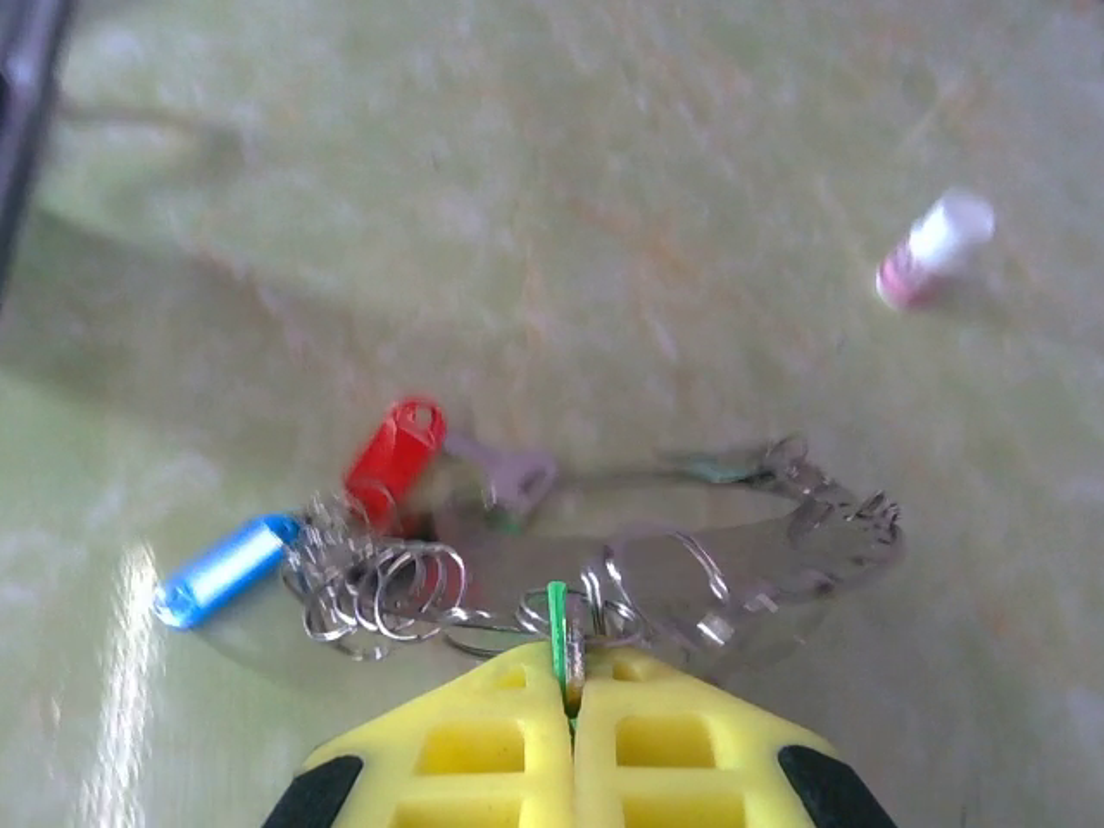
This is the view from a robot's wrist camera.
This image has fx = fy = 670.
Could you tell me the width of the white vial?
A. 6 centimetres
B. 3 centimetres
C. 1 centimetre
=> B. 3 centimetres
